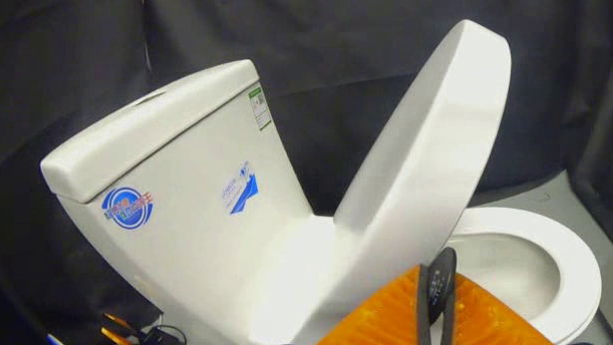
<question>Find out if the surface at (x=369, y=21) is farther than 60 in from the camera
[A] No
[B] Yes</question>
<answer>[A] No</answer>
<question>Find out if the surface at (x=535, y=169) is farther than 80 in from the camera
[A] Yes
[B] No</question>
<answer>[B] No</answer>
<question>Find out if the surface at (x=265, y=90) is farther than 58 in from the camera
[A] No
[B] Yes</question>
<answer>[A] No</answer>
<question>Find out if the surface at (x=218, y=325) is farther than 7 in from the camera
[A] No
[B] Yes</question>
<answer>[B] Yes</answer>
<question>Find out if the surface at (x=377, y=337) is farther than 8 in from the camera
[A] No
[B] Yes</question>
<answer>[A] No</answer>
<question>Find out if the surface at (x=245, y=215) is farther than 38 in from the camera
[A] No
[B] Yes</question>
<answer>[A] No</answer>
